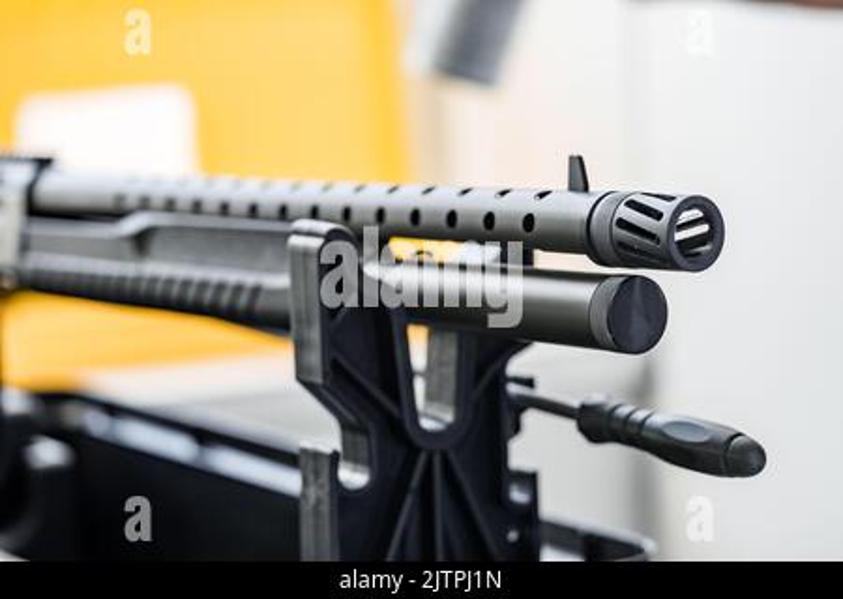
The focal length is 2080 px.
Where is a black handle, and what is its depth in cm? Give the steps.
Pixel: (673, 438)
Opposite edges: (577, 414), (765, 463)
Apparent size = sqrt((765 - 577)^2 + (463 - 414)^2) = 194 px
Real size: about 9.5 cm
Distance from the camera = focal length * real size / apparent size = 2080 * 9.5 / 194 = 101.9 cm
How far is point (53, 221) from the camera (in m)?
1.497
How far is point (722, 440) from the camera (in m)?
0.994
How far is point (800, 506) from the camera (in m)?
1.087
